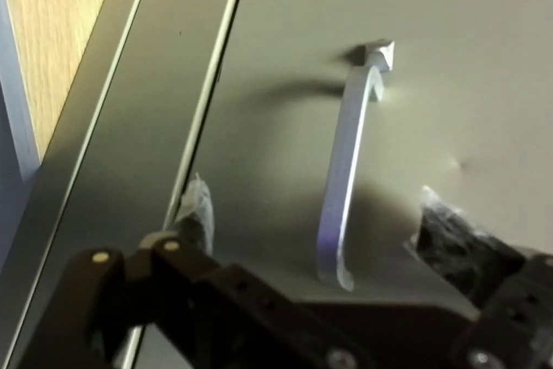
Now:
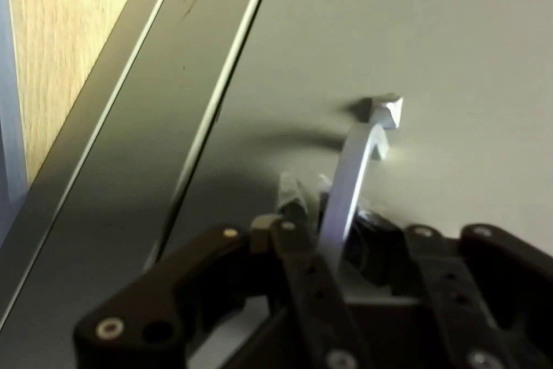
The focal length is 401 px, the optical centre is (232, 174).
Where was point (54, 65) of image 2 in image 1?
[51, 41]
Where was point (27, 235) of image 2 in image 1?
[45, 206]
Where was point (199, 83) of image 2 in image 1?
[198, 47]
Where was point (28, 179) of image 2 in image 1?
[38, 153]
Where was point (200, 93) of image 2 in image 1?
[200, 56]
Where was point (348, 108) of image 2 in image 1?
[344, 56]
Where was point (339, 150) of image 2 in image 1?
[340, 95]
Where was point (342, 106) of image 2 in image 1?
[338, 55]
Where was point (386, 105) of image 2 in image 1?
[379, 49]
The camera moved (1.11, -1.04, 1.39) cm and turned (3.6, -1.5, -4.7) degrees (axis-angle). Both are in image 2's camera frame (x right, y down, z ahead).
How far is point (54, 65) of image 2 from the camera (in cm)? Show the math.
Match in image 1: (51, 41)
Lens distortion: small
Corrected for the turn = (51, 41) rotated by (-3.6, 1.5, 4.7) degrees = (77, 56)
Disparity in x = 77 - 54 = 23 px
Pixels from centre = 77 - 232 = -155 px
Depth = (focal length × move right - pixels from centre × move ahead) / disparity = (401 × 1.11 - (-155) × 1.39) / 23 = (445.11 - (-215.45)) / 23 = 660.56 / 23 = 28.7 cm
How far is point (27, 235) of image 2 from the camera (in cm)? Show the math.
Match in image 1: (45, 206)
Lens distortion: small
Corrected for the turn = (45, 206) rotated by (-3.6, 1.5, 4.7) degrees = (54, 216)
Disparity in x = 54 - 27 = 27 px
Pixels from centre = 54 - 232 = -178 px
Depth = (focal length × move right - pixels from centre × move ahead) / disparity = (401 × 1.11 - (-178) × 1.39) / 27 = (445.11 - (-247.42)) / 27 = 692.53 / 27 = 25.6 cm
